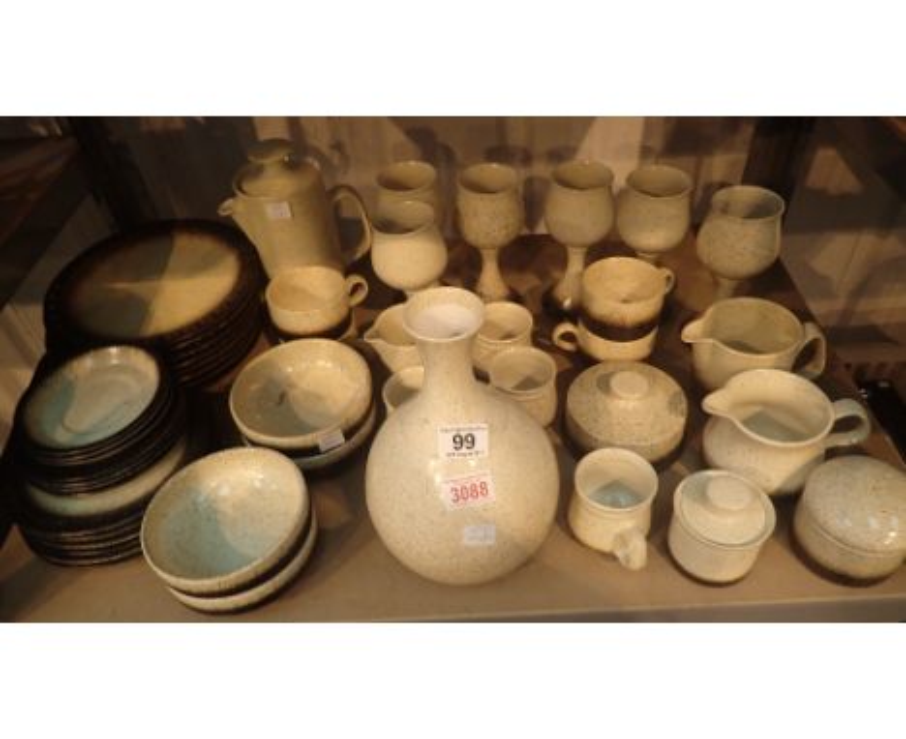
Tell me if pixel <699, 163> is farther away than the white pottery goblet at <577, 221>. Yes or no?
yes

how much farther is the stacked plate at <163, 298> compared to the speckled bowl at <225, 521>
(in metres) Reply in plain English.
It's 0.190 metres farther away.

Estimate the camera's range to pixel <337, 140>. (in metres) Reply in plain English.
The depth is 1.296 metres.

